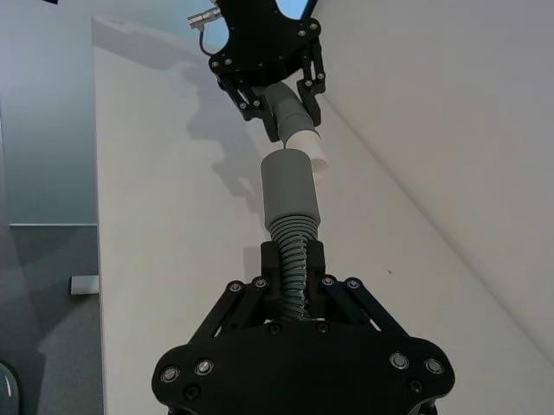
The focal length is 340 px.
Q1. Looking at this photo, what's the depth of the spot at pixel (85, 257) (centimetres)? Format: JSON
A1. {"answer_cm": 124.2}

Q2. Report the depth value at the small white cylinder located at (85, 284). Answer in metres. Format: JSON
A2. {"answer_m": 1.151}

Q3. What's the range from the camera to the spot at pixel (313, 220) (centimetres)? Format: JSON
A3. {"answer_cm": 17.5}

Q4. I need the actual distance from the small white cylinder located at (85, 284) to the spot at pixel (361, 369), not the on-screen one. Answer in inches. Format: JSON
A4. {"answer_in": 50.0}

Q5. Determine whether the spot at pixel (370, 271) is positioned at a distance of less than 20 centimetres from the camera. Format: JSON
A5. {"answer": false}

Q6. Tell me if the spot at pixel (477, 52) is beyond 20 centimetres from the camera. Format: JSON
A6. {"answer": true}

